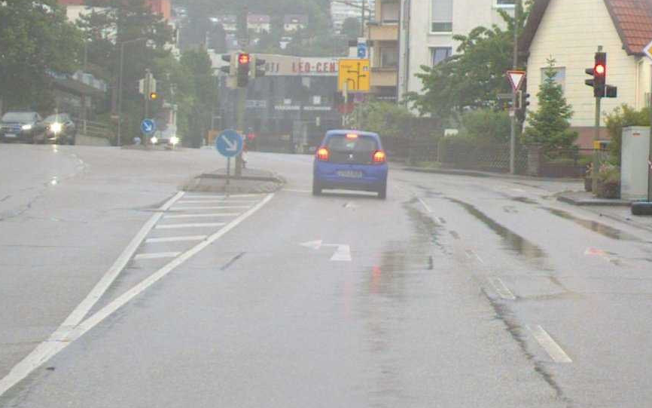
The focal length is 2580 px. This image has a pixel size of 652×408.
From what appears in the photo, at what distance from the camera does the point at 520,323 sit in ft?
64.2

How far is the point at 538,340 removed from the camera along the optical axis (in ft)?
59.5

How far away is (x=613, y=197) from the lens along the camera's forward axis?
52.9m

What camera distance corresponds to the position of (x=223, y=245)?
30169mm

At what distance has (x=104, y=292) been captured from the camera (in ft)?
72.4

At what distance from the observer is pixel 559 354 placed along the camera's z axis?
1725 cm

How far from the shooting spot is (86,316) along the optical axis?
19.4 meters
